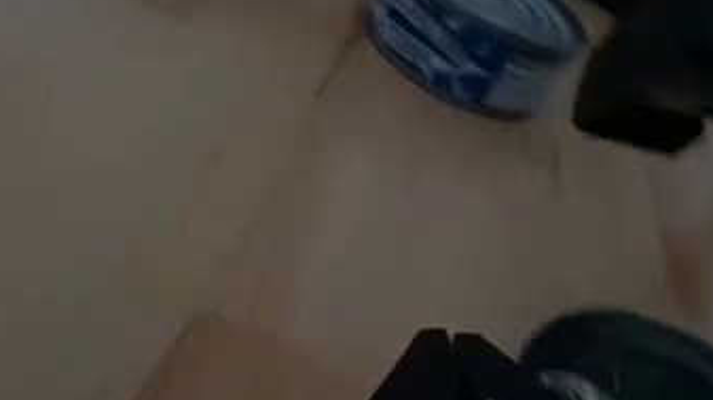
Q1. how far apart the tin at <477, 30> and pixel <432, 32>
Roughly is fine.
A1. 16 mm.

Q2. closest to cam between pixel <453, 172> and pixel <343, 210>?
A2. Pixel <343, 210>.

Q3. From the camera, how far is the tin at <477, 30>? Roughly is fine.
A3. 236 mm.

Q4. Please report the distance between the lens and pixel <403, 291>. Roughly is fine.
A4. 162 mm.

